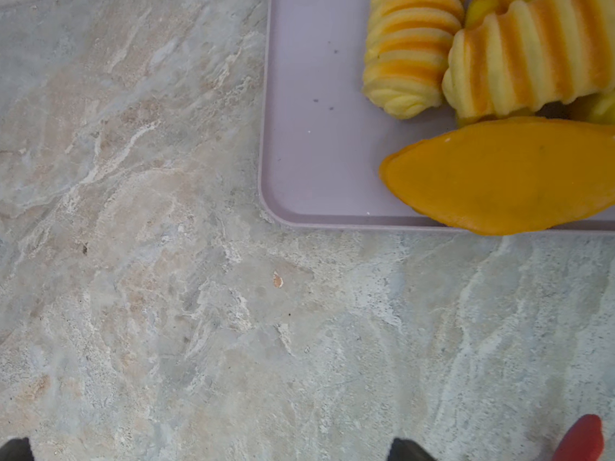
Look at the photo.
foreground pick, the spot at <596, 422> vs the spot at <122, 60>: spot at <596, 422>
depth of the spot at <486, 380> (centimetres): 28
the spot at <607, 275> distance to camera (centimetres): 31
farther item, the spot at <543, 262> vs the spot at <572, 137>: spot at <543, 262>
